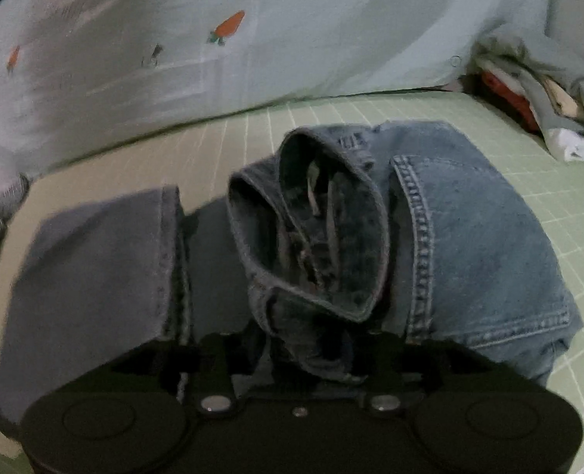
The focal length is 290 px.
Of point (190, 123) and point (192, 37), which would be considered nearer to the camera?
point (192, 37)

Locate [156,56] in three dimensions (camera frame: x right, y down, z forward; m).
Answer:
(-0.221, -0.294, 0.366)

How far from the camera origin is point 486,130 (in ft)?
1.292

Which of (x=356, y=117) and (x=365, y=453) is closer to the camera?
(x=365, y=453)

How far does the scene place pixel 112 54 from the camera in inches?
13.52

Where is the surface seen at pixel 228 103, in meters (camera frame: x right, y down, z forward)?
(-0.113, -0.236, 0.468)

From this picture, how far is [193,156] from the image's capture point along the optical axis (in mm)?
405

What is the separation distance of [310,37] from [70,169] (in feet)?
1.765

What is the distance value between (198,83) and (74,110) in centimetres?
27.8

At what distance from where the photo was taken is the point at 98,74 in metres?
0.368

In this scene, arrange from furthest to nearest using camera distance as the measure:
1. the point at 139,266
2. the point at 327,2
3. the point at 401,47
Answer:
the point at 401,47 → the point at 327,2 → the point at 139,266

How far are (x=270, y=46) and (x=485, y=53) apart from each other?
45.3 cm

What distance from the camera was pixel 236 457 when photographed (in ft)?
0.129

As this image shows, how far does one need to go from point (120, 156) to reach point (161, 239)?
0.362 meters

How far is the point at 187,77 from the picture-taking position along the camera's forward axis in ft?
1.341

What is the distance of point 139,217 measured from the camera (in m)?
0.227

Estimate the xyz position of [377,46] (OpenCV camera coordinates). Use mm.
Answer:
(149, -346, 426)

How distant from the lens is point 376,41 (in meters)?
0.417

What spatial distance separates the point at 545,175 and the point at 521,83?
0.718 feet

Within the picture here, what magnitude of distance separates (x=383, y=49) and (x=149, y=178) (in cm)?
45.5

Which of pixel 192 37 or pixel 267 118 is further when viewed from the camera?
pixel 267 118

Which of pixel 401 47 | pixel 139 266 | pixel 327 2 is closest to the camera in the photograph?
pixel 139 266

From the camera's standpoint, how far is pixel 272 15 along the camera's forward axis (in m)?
0.353
